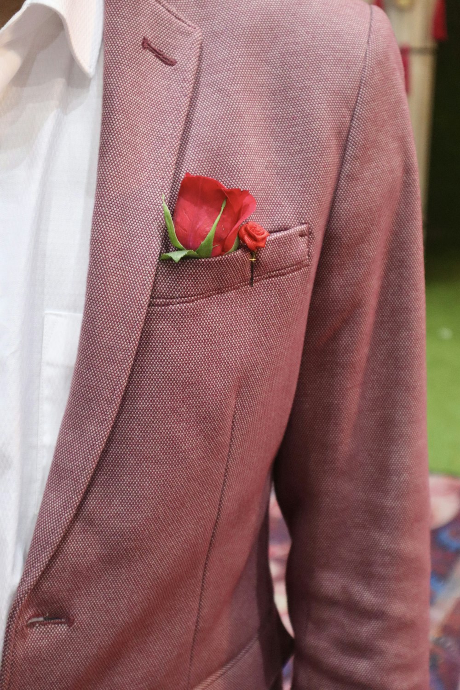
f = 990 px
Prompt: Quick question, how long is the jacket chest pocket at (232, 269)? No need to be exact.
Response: 10 centimetres

